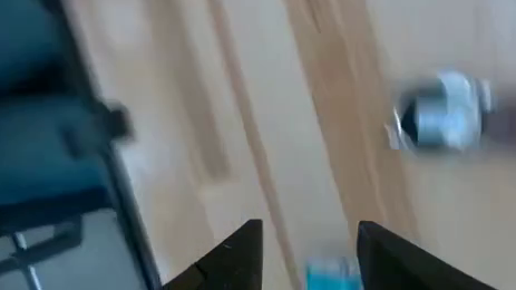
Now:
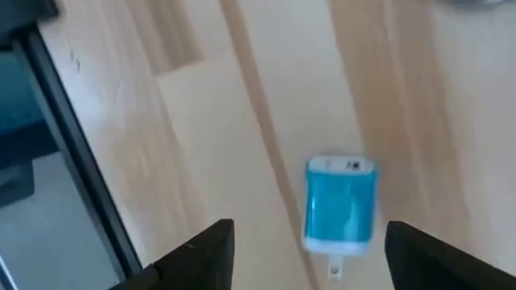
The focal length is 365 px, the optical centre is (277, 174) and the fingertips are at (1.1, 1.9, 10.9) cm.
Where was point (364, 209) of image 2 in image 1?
out of view
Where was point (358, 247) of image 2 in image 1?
out of view
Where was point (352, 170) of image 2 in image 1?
[342, 274]
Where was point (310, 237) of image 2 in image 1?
out of view
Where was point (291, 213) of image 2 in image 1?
out of view
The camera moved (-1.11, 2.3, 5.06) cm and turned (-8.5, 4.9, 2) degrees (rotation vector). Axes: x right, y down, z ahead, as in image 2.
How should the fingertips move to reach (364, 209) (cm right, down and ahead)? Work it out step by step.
Same point in image 1: out of view, so can't triangulate
Estimated depth ≈ 14.0 cm
Right of the camera = (x - centre x) × depth / focal length = (364 - 277) × 14.0 / 365 = 3.3 cm
Down from the camera = (y - centre y) × depth / focal length = (209 - 174) × 14.0 / 365 = 1.3 cm
From the fingertips = (right, down, depth) - fingertips = (3.3, 1.3, 14.0) - (1.1, 1.9, 10.9) = (2.2, -0.6, 3.1) cm
Between the fingers? no
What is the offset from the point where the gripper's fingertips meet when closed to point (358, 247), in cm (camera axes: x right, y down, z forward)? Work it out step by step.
Same point in image 1: out of view, so can't triangulate
Estimated depth ≈ 14.4 cm
Right of the camera = (x - centre x) × depth / focal length = (358 - 277) × 14.4 / 365 = 3.2 cm
Down from the camera = (y - centre y) × depth / focal length = (247 - 174) × 14.4 / 365 = 2.9 cm
From the fingertips = (right, down, depth) - fingertips = (3.2, 2.9, 14.4) - (1.1, 1.9, 10.9) = (2.1, 1.0, 3.5) cm
Between the fingers? no
